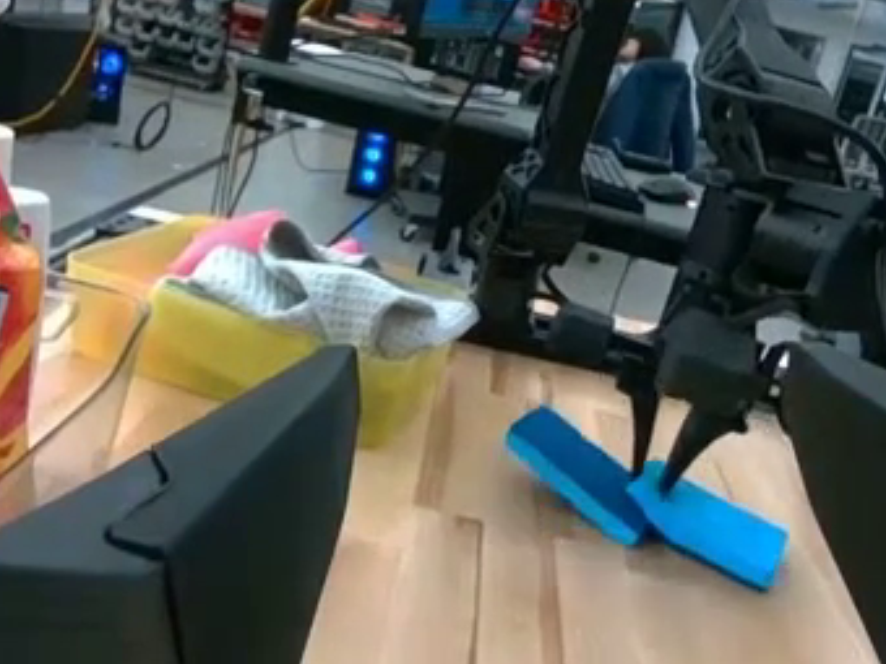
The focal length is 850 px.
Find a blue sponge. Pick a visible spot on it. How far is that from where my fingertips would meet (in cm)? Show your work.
Where the fingertips would meet: at (583, 376), depth ≈ 11.0 cm
Blue sponge: at (702, 524), depth ≈ 52.5 cm
Ahead = object depth − fingertip depth = 52.5 − 11.0 = 41.5 cm
Right of the fingertips ≈ 11.3 cm
Down from the fingertips ≈ 16.6 cm
Distance = √(ahead² + right² + down²) = √(41.5² + 11.3² + 16.6²) = 46.1 cm
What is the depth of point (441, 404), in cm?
63.9
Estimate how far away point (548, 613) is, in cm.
43.7
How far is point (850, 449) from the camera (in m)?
0.091
